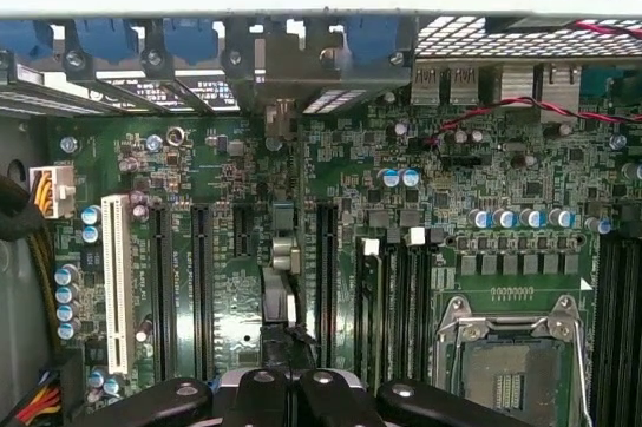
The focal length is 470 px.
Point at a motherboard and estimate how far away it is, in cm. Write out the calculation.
Position in the image: (433, 248)
Opposite edges: (55, 241), (600, 275)
Span in the image = sqrt((600 - 55)**2 + (275 - 241)**2) = 546 px
Real span ~ 27.6 cm
Depth = focal length * real span / span in the image = 470 * 27.6 / 546 = 23.8 cm
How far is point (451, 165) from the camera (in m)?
0.223
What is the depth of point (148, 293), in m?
0.232
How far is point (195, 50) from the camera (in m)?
0.110
